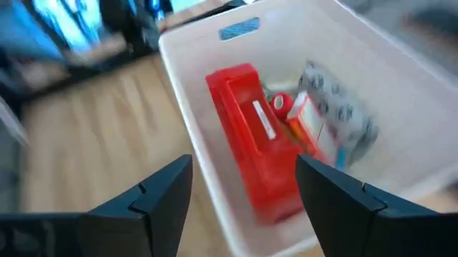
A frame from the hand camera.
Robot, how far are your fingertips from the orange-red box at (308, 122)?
270 mm, roughly.
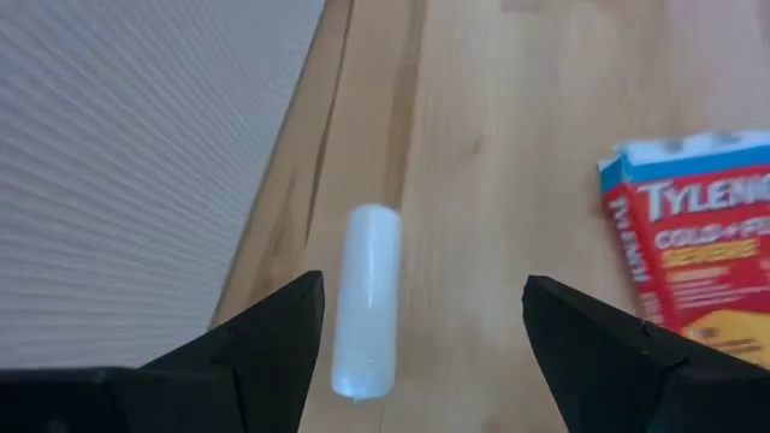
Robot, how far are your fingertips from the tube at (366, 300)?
80 mm, roughly.
